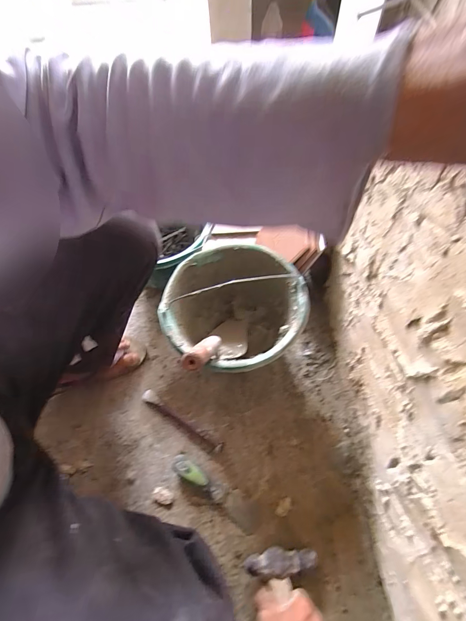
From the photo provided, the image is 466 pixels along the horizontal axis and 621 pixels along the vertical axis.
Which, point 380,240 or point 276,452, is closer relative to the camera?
point 380,240

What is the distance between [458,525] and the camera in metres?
0.288

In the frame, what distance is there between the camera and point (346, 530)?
53.2cm

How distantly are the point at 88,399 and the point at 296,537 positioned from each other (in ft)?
1.621

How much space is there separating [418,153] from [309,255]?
0.521m

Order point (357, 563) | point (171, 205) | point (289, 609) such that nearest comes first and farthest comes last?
point (171, 205), point (289, 609), point (357, 563)

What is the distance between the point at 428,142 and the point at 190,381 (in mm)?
624

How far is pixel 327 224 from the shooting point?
7.93 inches

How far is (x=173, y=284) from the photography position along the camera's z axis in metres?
0.606

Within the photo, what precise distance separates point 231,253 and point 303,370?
0.990ft

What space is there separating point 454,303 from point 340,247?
0.341 m

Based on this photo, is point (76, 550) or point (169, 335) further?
point (169, 335)

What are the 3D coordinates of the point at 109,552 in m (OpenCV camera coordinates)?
(-0.126, 0.248, 0.311)

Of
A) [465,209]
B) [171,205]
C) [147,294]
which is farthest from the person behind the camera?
[147,294]

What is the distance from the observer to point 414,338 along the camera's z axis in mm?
337

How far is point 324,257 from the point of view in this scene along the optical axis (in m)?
0.755

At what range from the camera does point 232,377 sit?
0.669 meters

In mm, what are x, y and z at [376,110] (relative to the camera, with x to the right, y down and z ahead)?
(62, -86, 131)

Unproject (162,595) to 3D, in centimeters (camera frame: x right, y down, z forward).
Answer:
(-6.6, 26.5, 28.2)

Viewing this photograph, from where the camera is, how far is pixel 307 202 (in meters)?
0.189

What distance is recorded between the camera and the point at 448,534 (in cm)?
30.4

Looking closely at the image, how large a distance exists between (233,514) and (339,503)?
19.2 centimetres

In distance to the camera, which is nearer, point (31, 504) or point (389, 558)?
point (31, 504)
